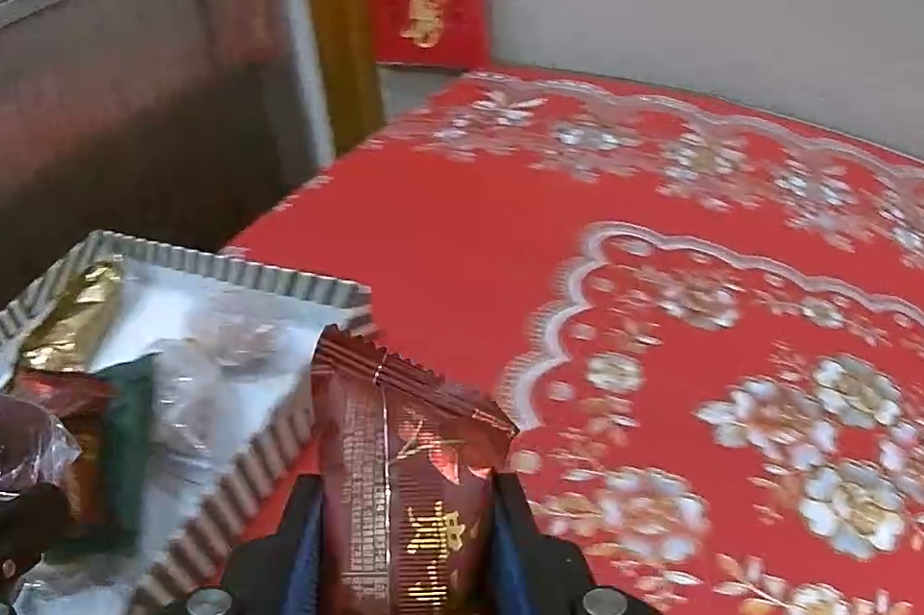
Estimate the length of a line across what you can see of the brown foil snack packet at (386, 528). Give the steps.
Actual size ≈ 2.9 cm
Endpoints: (323, 527), (487, 531)
Size in pixels = √((487 - 323)² + (531 - 527)²) = 164 px
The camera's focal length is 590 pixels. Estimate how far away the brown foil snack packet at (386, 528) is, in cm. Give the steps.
Distance = focal length · actual size / size in pixels = 590 · 2.9 / 164 = 10.4 cm
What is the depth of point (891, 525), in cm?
19.1
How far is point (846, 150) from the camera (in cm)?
45.0
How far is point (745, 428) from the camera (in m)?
0.24
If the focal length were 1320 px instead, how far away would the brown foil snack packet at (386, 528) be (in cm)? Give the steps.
Distance = focal length · actual size / size in pixels = 1320 · 2.9 / 164 = 23.3 cm
